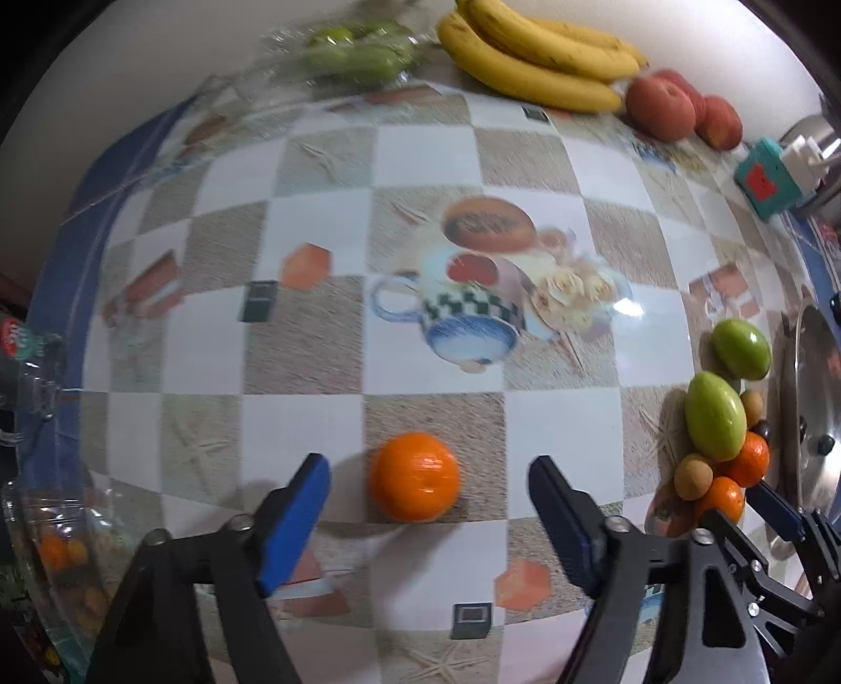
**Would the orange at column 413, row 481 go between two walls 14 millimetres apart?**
no

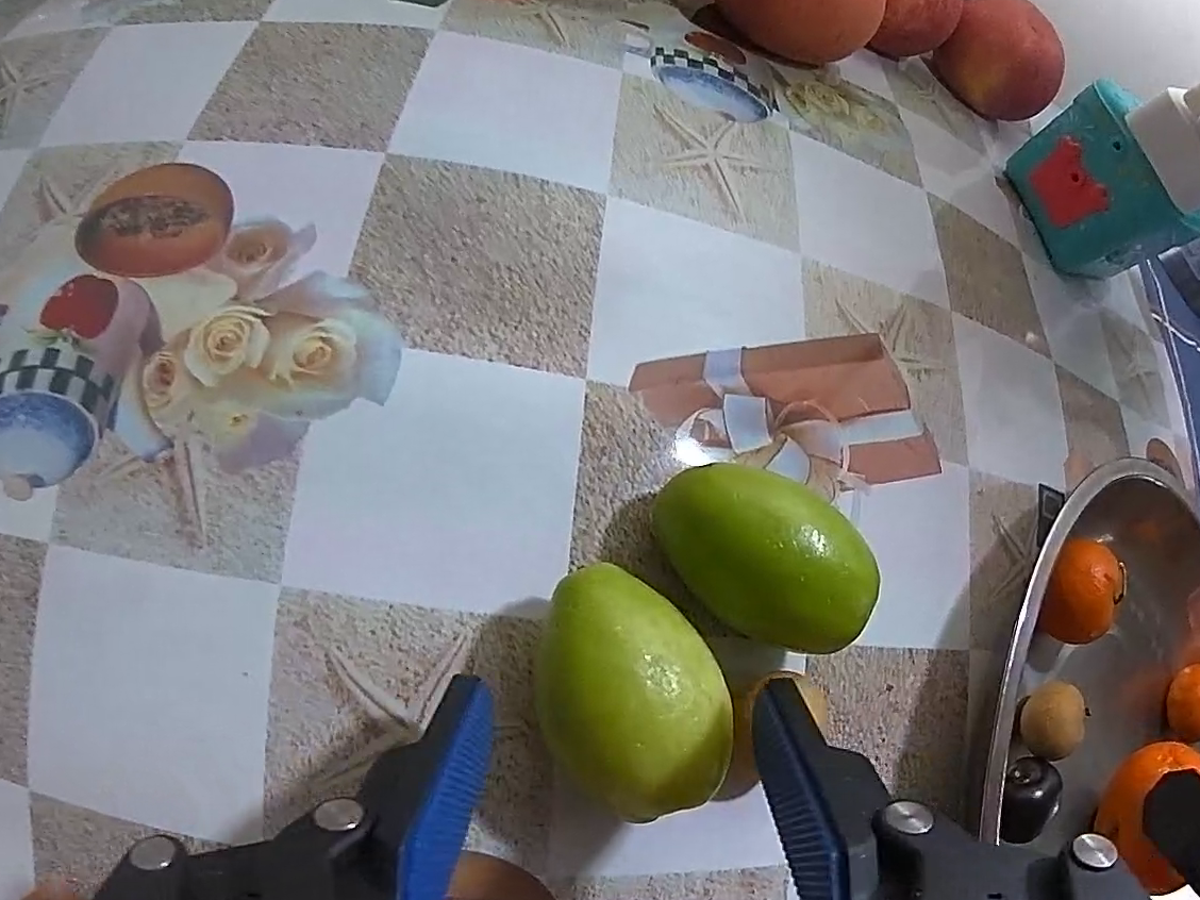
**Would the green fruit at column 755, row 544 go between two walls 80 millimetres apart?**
yes

